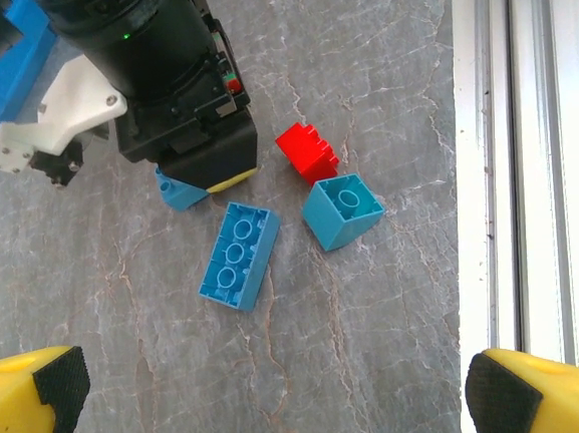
How far is the fingertip position from the long blue brick at <239, 256>, in mm? Answer in JSON.
Answer: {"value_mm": 168}
How far left or right, up or down, and forward or back must the fingertips move to reach the red brick at <307, 154>, in mm? Answer in JSON. Count left and up and forward as positive.
Answer: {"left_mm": -18, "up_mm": 3, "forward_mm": 162}
How far does the square blue brick at <343, 210> sit from the gripper fingertips, in mm? Answer in JSON.
Answer: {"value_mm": 147}
